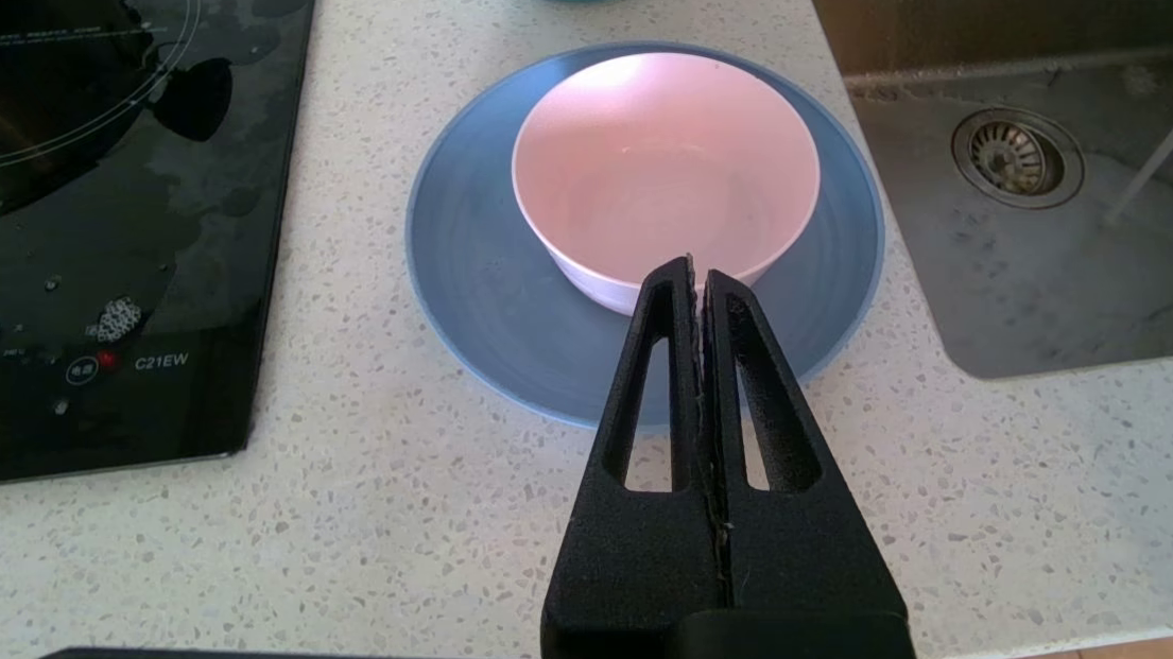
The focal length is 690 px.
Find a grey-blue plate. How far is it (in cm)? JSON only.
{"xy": [530, 334], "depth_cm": 26.1}
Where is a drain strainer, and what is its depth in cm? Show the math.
Position in the image: (1016, 154)
Endpoints: (952, 145), (1083, 171)
Apparent size = √((1083 − 952)² + (171 − 145)²) = 134 px
Physical size ≈ 11.2 cm
Depth = focal length × physical size / apparent size = 690 × 11.2 / 134 = 57.7 cm
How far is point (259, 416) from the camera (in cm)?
25.4
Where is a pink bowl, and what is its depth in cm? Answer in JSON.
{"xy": [667, 161], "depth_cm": 30.7}
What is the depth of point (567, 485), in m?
0.25
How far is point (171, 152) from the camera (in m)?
0.30
